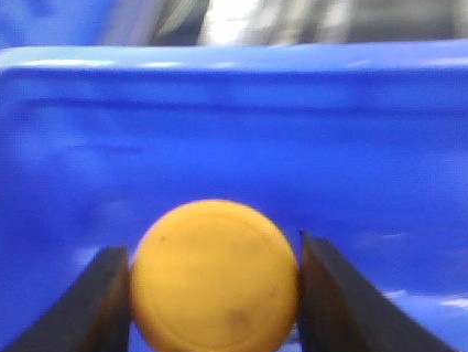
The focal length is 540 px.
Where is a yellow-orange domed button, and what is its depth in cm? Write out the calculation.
Pixel: (215, 268)
Edges: (131, 288), (296, 288)
Size in the image = 296 − 131 = 165 px
Physical size ≈ 3.3 cm
Distance from the camera = focal length × physical size ÷ size in the image = 540 × 3.3 ÷ 165 = 10.8 cm
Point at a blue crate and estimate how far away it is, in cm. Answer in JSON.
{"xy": [413, 153], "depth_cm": 26.9}
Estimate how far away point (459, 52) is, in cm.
21.5
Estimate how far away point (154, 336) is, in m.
0.106
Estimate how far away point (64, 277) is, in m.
0.372
